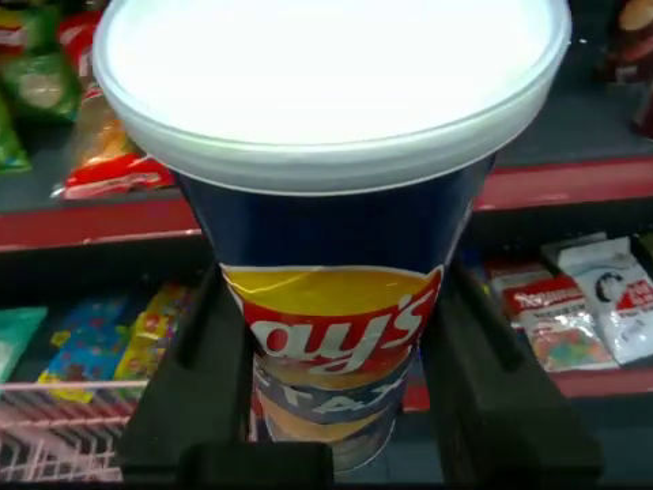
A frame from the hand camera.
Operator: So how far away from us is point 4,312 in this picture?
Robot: Approximately 88 centimetres.
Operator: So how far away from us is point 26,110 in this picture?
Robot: Approximately 58 centimetres.
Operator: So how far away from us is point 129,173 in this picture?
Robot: Approximately 46 centimetres.
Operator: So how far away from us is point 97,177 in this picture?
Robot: Approximately 46 centimetres.
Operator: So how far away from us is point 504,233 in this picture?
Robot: Approximately 92 centimetres.
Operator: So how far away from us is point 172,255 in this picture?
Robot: Approximately 92 centimetres.
